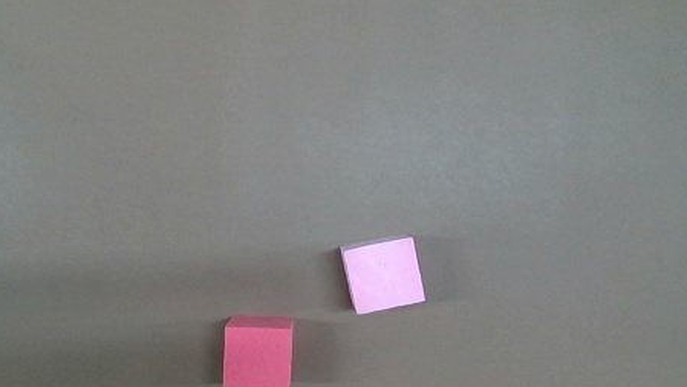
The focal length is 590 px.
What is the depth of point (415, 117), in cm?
57.4
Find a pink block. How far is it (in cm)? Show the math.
Location: (256, 341)
Opposite edges: (225, 352), (291, 355)
Size in the image = √((291 - 225)² + (355 - 352)²) = 66 px
Physical size ≈ 5.9 cm
Depth = focal length · physical size / size in the image = 590 · 5.9 / 66 = 52.7 cm
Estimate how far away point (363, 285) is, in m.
0.527
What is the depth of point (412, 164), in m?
0.577
